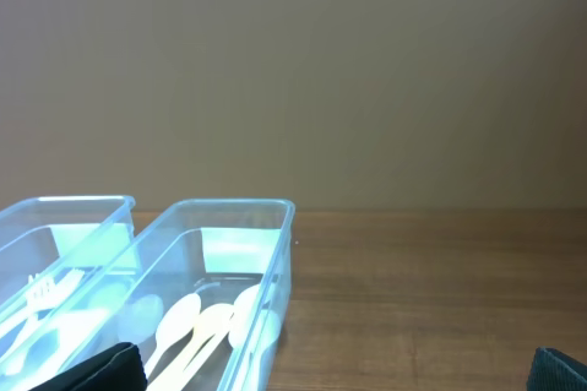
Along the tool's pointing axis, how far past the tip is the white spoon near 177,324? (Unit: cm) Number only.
23.9

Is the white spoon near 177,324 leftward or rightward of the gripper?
left

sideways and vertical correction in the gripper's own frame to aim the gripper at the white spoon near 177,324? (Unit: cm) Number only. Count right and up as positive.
-15.8, -18.5

